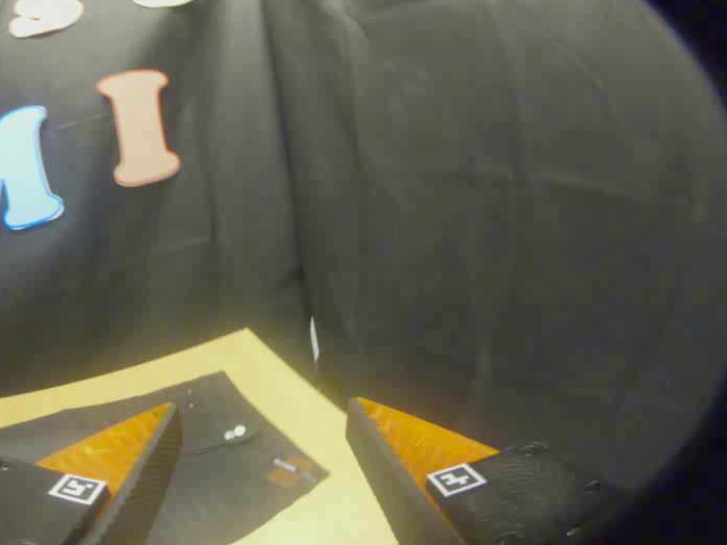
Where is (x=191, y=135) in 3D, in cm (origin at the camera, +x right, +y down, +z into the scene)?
(-37.5, -37.5, 67.3)

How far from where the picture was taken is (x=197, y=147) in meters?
0.688

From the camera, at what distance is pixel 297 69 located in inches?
25.79

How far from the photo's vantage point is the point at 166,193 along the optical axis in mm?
669

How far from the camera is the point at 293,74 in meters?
0.662

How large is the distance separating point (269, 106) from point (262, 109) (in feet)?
0.063

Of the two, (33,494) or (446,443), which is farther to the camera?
(446,443)

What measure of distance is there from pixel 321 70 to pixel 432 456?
2.610 feet

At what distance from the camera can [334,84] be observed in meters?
0.641

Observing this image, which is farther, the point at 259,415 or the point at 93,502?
the point at 259,415

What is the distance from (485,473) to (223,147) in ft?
2.603

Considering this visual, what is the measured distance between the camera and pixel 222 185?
0.704 m

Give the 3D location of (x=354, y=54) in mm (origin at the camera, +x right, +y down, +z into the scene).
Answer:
(27, -528, 611)

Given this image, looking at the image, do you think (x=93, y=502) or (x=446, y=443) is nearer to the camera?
(x=93, y=502)

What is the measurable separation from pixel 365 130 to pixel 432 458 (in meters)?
0.673

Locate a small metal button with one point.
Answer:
(237, 432)

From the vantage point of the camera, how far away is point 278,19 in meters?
0.632

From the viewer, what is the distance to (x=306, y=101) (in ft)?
2.239
